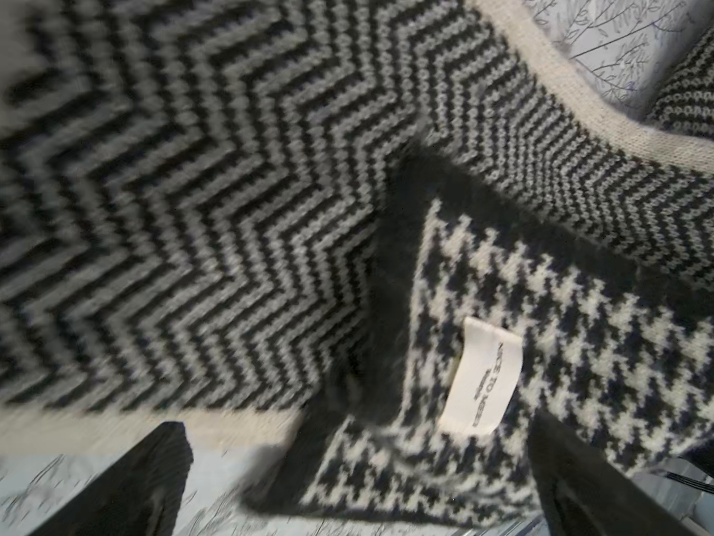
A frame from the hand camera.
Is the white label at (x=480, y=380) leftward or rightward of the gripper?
right

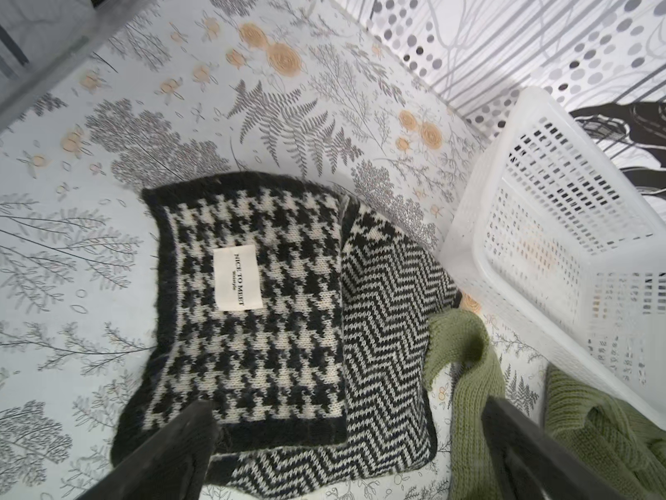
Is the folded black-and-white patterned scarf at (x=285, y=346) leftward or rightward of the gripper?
left

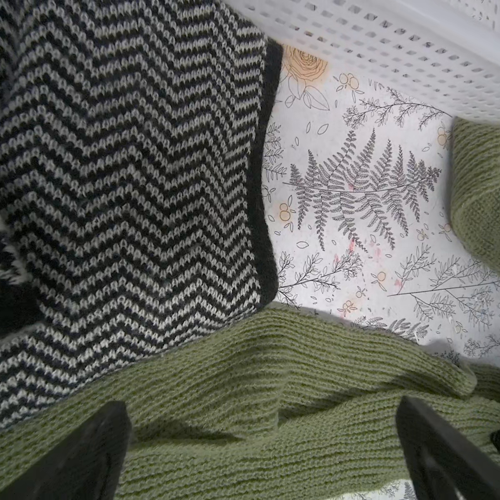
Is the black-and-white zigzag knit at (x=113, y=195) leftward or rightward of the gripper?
left

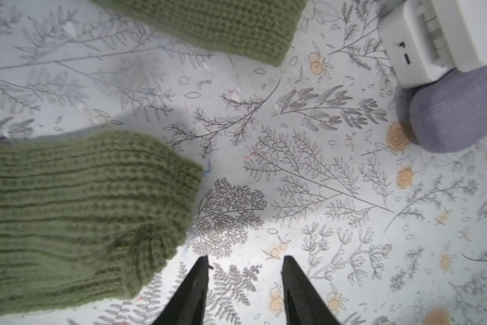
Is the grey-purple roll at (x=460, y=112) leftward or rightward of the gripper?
right

